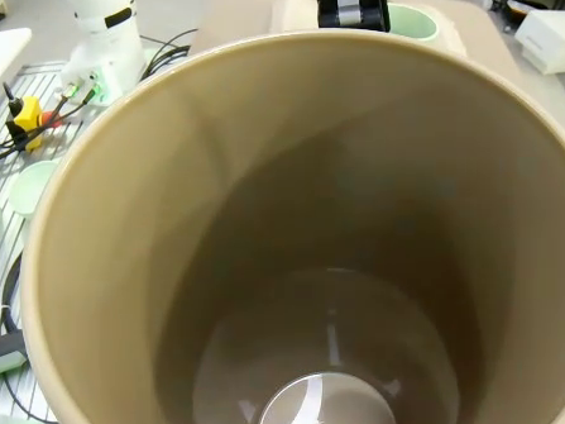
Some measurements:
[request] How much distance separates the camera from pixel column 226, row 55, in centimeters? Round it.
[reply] ~11cm
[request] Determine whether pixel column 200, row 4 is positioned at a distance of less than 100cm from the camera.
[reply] no
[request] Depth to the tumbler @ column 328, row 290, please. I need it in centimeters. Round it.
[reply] ~15cm
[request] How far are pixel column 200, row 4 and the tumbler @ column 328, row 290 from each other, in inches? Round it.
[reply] ~110in
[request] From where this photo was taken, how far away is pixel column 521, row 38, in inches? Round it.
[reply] ~89in
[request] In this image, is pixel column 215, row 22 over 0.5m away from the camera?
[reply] yes
